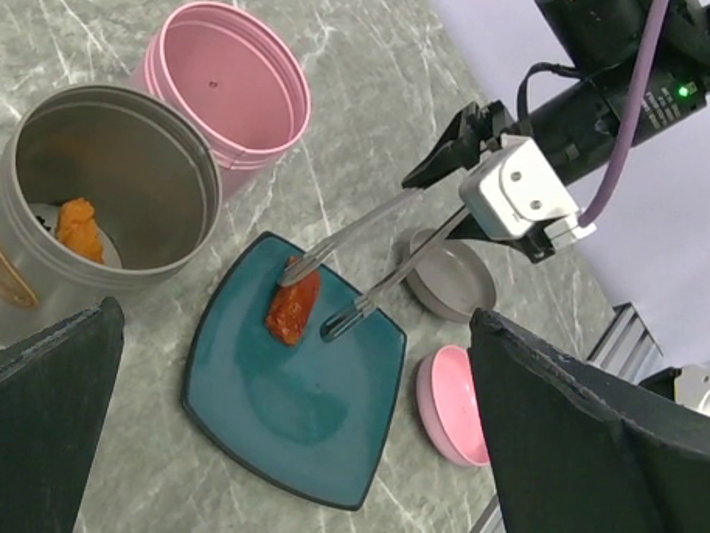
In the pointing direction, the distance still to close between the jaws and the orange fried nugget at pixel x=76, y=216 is 17.6 cm.
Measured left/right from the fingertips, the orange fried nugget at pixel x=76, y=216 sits 14.9 cm to the left.
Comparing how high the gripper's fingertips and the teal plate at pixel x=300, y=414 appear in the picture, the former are higher.
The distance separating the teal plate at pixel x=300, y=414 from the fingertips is 34.1 cm.
